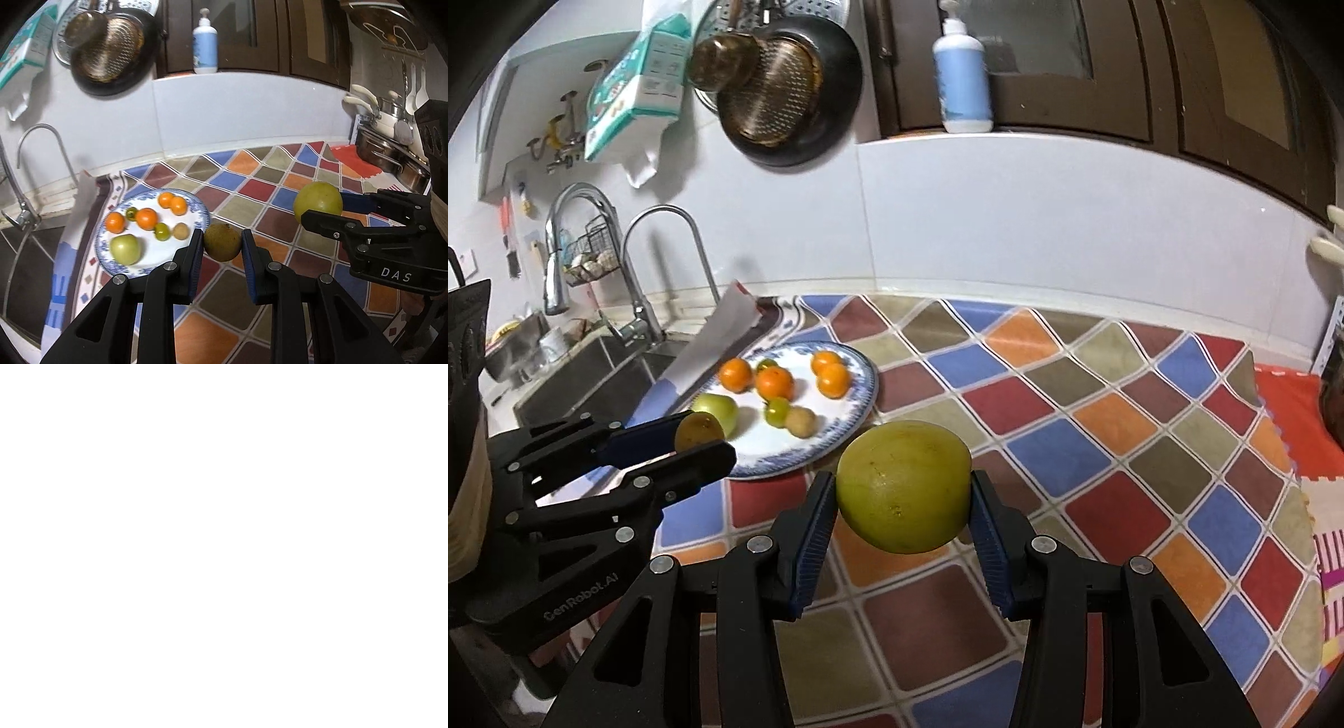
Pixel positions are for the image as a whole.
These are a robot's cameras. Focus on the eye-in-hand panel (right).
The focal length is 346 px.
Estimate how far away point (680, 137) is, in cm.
38.4
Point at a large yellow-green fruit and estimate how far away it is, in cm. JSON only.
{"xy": [905, 486], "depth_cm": 10.0}
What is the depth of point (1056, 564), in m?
0.068
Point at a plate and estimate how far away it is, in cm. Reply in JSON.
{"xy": [860, 404], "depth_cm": 32.0}
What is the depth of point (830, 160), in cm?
36.8
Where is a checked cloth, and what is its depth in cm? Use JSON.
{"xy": [1092, 426], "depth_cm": 27.9}
